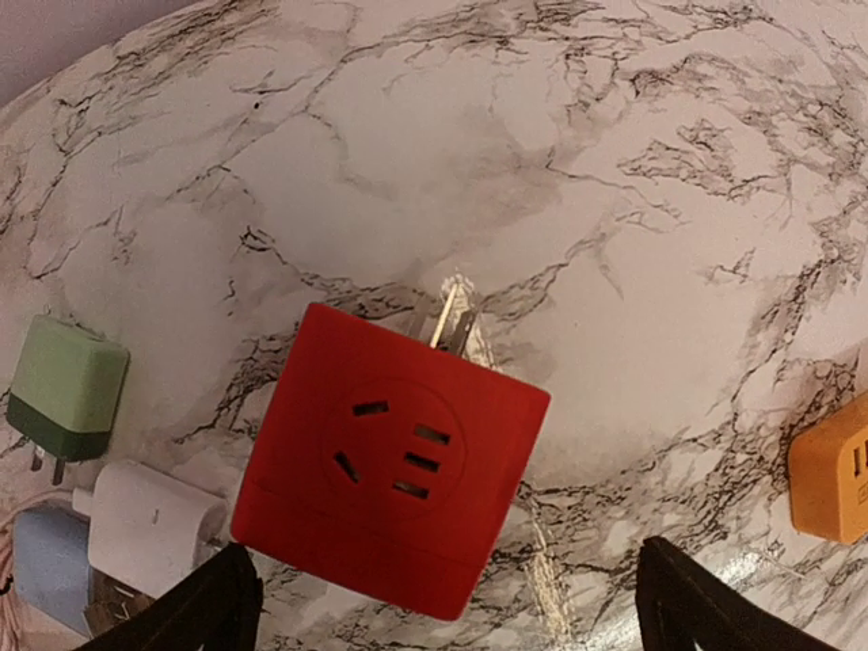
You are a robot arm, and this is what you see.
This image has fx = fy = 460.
Query: If this image were displayed normally, would the orange socket block seen at (830, 455) show up on the left or right half?
Result: Right.
Query: A list of the two items meant to run from left to right was accidentally written right to left. Which item heads that mistaken list, the white plug seen at (155, 522) or the orange socket block seen at (830, 455)?
Result: The orange socket block.
